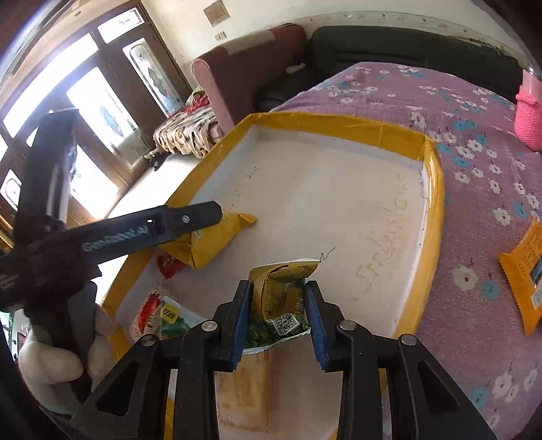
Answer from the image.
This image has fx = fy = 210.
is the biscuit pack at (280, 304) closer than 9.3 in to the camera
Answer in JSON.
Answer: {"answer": true}
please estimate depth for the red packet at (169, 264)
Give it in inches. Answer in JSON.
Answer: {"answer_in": 7.3}
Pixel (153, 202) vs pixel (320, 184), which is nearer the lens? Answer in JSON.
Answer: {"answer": "pixel (320, 184)"}
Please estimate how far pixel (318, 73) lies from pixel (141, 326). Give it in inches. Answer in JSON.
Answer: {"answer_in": 62.6}
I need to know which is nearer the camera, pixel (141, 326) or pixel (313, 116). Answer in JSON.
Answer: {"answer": "pixel (141, 326)"}
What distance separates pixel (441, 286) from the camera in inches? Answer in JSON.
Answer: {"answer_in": 4.6}
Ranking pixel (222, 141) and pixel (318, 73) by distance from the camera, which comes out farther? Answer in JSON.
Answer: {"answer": "pixel (318, 73)"}
